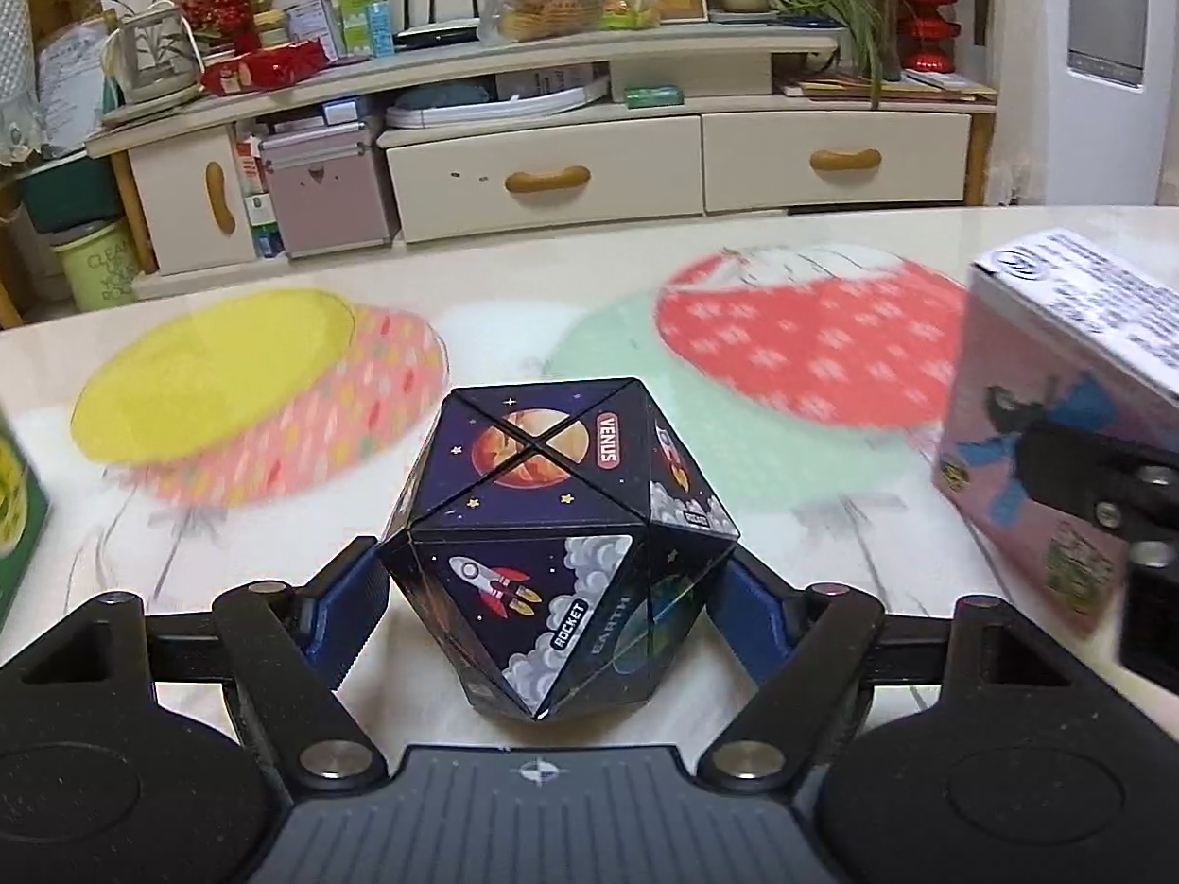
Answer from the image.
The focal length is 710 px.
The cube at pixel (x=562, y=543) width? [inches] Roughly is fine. Roughly 2 inches.
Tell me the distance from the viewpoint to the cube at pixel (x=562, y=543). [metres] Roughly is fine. 0.11 metres.
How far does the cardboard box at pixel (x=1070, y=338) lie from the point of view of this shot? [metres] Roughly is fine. That's 0.12 metres.
